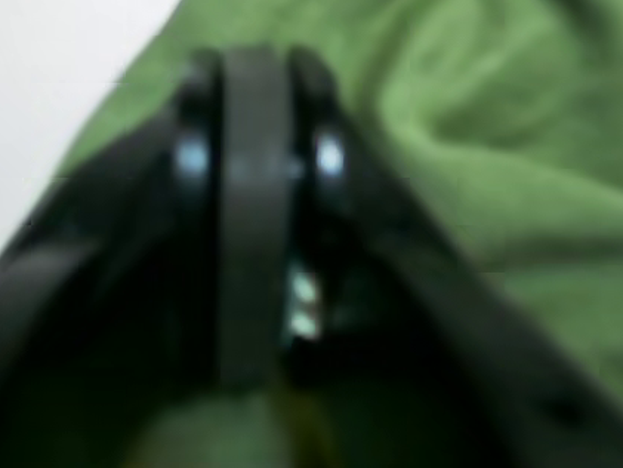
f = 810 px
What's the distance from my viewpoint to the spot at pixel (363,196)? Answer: about 0.092 metres
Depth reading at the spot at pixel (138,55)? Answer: about 0.129 metres
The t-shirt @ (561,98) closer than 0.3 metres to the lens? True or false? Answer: true
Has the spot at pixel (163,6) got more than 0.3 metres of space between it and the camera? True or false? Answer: false
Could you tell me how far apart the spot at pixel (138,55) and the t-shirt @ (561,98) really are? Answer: about 0.067 metres
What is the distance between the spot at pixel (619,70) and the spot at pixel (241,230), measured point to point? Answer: about 0.066 metres
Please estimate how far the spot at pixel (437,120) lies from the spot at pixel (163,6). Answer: about 0.048 metres
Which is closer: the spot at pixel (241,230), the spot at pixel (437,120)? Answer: the spot at pixel (241,230)
